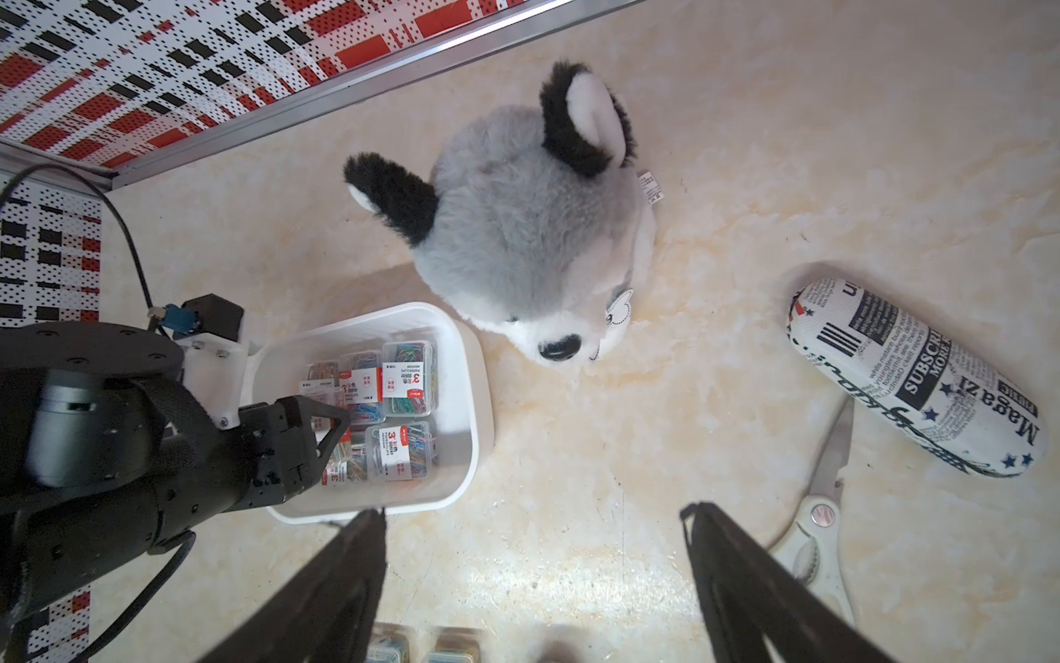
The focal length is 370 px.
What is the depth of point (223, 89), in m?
0.49
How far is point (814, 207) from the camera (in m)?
0.30
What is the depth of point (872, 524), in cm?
27.7
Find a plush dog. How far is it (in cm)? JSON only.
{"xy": [528, 224], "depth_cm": 14.4}
